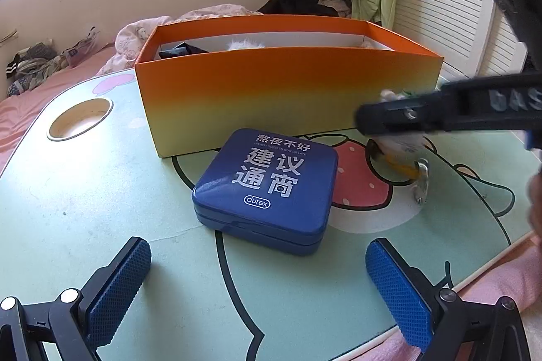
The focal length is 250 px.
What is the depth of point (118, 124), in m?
0.211
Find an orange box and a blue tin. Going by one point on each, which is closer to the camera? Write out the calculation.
Orange box: pixel (287, 97), depth: about 16.4 cm
Blue tin: pixel (267, 189), depth: about 12.3 cm
Depths: 12.3 < 16.4
Closer: blue tin
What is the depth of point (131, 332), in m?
0.090
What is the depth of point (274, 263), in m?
0.119
